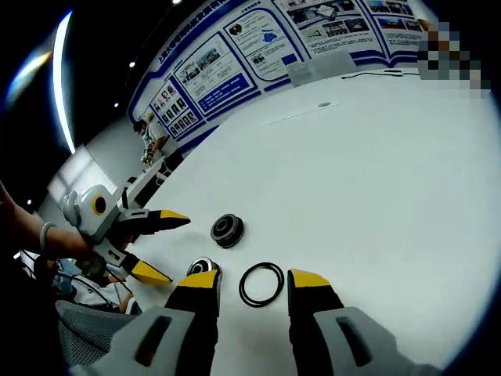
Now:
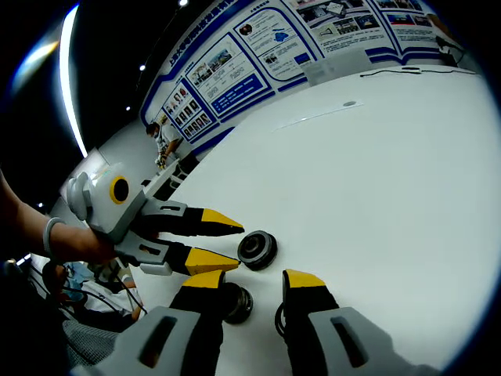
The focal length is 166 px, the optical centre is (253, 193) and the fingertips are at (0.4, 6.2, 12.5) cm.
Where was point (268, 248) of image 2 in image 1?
[234, 228]
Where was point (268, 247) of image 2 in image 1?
[234, 226]
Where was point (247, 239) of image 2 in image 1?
[219, 221]
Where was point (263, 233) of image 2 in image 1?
[232, 216]
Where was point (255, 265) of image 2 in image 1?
[224, 241]
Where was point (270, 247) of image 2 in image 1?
[236, 227]
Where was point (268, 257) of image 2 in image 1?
[234, 235]
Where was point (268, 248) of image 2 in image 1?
[235, 227]
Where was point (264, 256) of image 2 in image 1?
[231, 234]
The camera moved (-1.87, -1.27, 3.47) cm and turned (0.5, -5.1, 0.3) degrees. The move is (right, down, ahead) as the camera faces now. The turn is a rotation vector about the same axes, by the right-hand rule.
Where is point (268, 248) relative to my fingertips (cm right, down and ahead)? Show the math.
Match in image 1: (234, 228)
Lens distortion: small
With the camera's turn undone = (234, 228) rotated by (-0.5, 5.1, -0.3) degrees = (249, 229)
Shift in x = 249 - 268 = -19 px
Pixels from centre = 249 - 253 = -4 px
Depth = (focal length · move right - pixels from centre · move ahead) / shift = (166 · (-1.87) - (-4) · 3.47) / (-19) = (-310.42 - (-13.88)) / (-19) = -296.54 / (-19) = 15.6 cm
Right of the camera ≈ 1.4 cm
Down from the camera ≈ 5.4 cm
Offset = (right, down, depth) - fingertips = (1.4, 5.4, 15.6) - (0.4, 6.2, 12.5) = (1.0, -0.8, 3.1) cm
Would closing now pinch that exact spot? no
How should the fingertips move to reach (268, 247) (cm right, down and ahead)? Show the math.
Match in image 1: (234, 226)
Lens distortion: small
With the camera's turn undone = (234, 226) rotated by (-0.5, 5.1, -0.3) degrees = (249, 227)
Shift in y = 227 - 247 = -20 px
Pixels from centre = 227 - 193 = 34 px
Depth = (focal length · move down - pixels from centre · move ahead) / shift = (166 · (-1.27) - 34 · 3.47) / (-20) = (-210.82 - 117.98) / (-20) = -328.8 / (-20) = 16.4 cm
Right of the camera ≈ 1.5 cm
Down from the camera ≈ 5.5 cm
Offset = (right, down, depth) - fingertips = (1.5, 5.5, 16.4) - (0.4, 6.2, 12.5) = (1.1, -0.7, 3.9) cm
Would closing now pinch that exact spot? no
